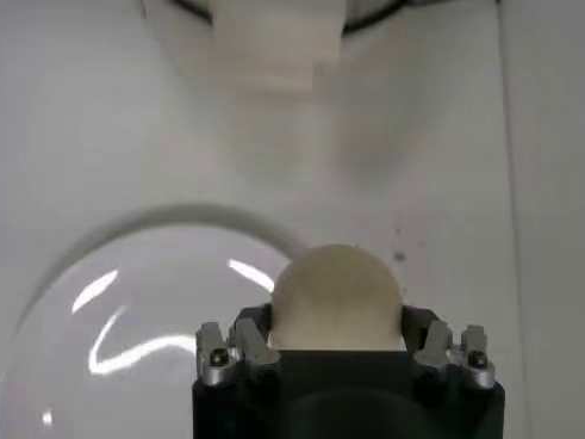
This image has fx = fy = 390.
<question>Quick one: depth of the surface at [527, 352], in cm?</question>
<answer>roughly 43.9 cm</answer>
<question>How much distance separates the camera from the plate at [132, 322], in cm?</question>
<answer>roughly 39.5 cm</answer>
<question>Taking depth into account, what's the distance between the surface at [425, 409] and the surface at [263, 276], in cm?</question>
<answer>roughly 28.0 cm</answer>
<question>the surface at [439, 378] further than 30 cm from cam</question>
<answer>no</answer>
